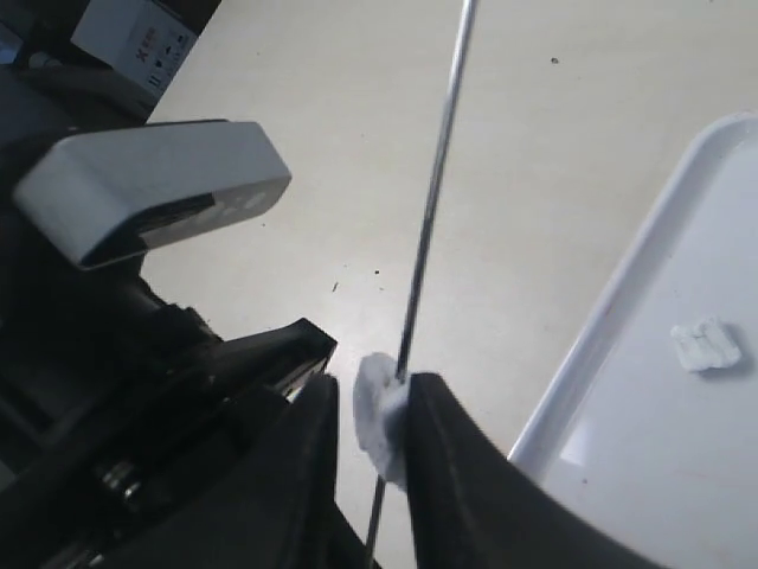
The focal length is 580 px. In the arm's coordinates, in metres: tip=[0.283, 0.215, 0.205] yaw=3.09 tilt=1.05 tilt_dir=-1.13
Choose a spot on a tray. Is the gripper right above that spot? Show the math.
Tray: at (665, 451)
Where the gripper would land: (669, 517)
Error right in the image ≈ 0.003 m
Error up in the image ≈ 0.029 m
Image right, in the arm's axes = (cos(yaw), sin(yaw)) = (cos(3.09), sin(3.09)) = (-0.999, 0.052)
Image up, in the arm's axes = (-sin(yaw), cos(yaw)) = (-0.052, -0.999)
Move = error right · image right + error up · image up = 0.003 · (-0.999, 0.052) + 0.029 · (-0.052, -0.999) = (-0.005, -0.029) m
Target = tip + move = (0.283, 0.215) + (-0.005, -0.029) = (0.278, 0.186) m
Distance to move = √((-0.005)² + (-0.029)²) = 0.029 m
Lined up (within 0.02 m)? 0.029 ≥ 0.02, so no
